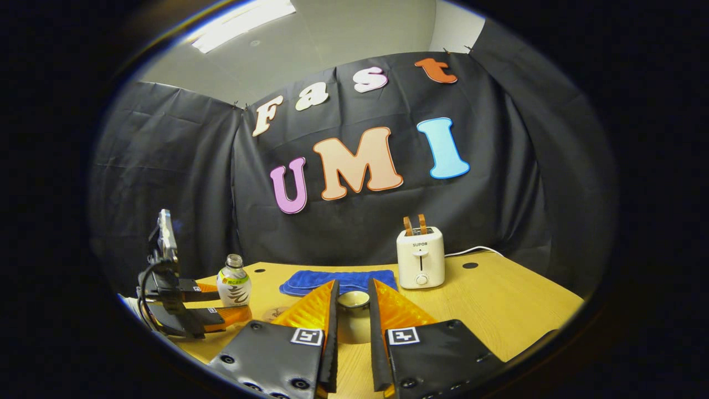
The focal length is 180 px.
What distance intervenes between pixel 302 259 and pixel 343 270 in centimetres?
27.6

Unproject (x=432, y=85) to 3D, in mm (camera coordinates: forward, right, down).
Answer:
(673, 415, -720)

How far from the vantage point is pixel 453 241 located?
611 mm

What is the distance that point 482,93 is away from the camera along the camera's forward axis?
0.528 metres

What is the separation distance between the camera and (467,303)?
0.272 metres

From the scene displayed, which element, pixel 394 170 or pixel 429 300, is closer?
pixel 429 300

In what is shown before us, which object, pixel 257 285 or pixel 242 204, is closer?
pixel 257 285

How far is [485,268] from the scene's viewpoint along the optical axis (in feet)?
1.355

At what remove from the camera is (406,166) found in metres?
0.720

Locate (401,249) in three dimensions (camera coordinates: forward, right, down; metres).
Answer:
(0.438, 0.120, 0.133)

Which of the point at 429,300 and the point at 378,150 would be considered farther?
the point at 378,150

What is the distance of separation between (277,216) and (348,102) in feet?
2.757

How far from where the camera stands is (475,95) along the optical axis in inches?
21.82

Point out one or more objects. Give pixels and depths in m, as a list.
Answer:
- lid [354,300]: 0.115 m

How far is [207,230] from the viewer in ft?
2.717

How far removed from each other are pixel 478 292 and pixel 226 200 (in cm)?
139.8

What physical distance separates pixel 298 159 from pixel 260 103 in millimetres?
939

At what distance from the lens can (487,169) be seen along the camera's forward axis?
21.13 inches
